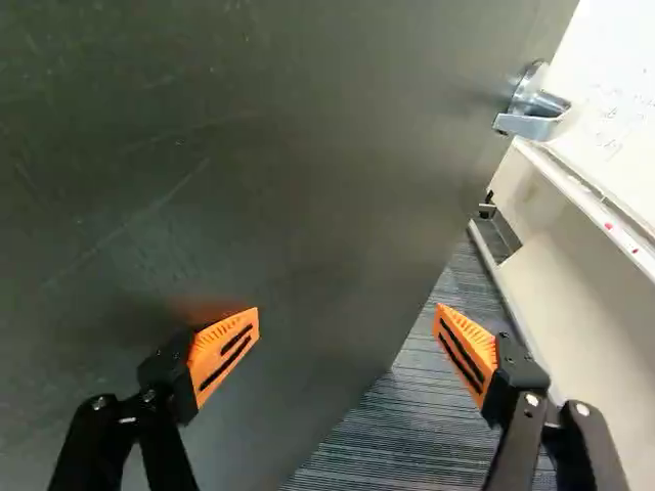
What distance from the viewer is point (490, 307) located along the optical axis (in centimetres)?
129.4

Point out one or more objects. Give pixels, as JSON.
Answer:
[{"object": "silver metal lever handle", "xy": [532, 112]}]

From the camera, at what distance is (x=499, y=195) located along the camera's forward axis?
5.935 feet

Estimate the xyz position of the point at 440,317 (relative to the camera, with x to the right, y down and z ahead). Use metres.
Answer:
(0.072, 0.042, 0.167)

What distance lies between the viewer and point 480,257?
156.3 cm

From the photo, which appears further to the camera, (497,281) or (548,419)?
(497,281)

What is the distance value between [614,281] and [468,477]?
2.784 feet

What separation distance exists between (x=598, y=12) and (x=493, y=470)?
5.033ft

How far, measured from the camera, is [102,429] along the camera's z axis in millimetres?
90

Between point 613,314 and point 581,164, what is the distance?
548 millimetres

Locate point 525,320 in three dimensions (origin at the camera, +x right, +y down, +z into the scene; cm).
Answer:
(92.3, 30.8, 116.9)

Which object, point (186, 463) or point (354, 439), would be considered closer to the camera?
point (186, 463)

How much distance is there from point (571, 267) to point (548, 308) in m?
0.203

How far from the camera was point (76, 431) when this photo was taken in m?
0.090

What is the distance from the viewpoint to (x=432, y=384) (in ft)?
3.312

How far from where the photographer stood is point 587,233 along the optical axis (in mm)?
959

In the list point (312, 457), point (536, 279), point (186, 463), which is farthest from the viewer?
point (536, 279)

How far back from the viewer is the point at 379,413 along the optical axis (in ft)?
3.040
